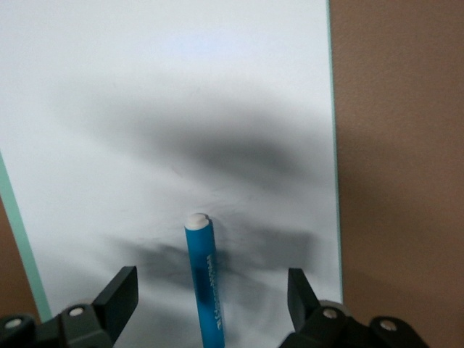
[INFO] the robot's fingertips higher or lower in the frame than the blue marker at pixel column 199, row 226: lower
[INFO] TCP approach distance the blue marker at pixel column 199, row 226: 1.3 cm
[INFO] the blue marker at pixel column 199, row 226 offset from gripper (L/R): 1.0 cm left
